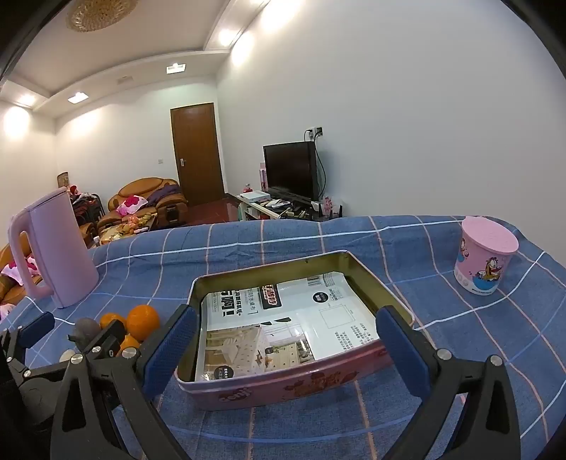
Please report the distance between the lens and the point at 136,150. I'd say 123.3 in.
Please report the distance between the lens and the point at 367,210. I'd say 53.1 in.
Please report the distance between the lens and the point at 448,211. I'd say 33.1 in.
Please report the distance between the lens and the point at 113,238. I'd say 59.2 in.
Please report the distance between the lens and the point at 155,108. I'd say 119.3 in.
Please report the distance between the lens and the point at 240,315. I'd say 9.9 in.
